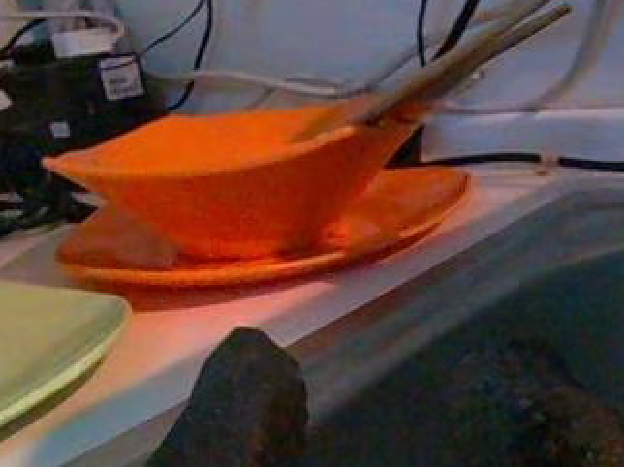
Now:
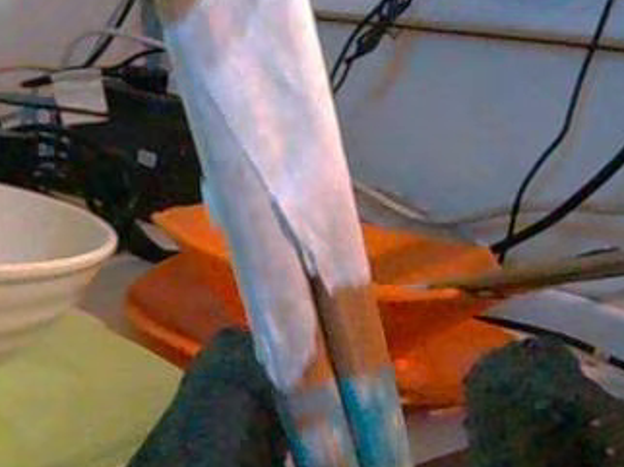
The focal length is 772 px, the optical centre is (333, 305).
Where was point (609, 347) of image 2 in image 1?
[555, 150]
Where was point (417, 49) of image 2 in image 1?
out of view
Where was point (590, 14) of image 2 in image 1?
out of view
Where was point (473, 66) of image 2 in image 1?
out of view
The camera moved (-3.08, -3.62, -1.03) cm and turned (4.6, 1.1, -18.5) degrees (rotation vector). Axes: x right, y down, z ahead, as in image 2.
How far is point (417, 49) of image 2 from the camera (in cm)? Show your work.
In image 1: out of view, so can't triangulate
Depth ~ 57.8 cm
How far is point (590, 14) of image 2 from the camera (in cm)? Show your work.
In image 1: out of view, so can't triangulate
Depth ~ 48.0 cm
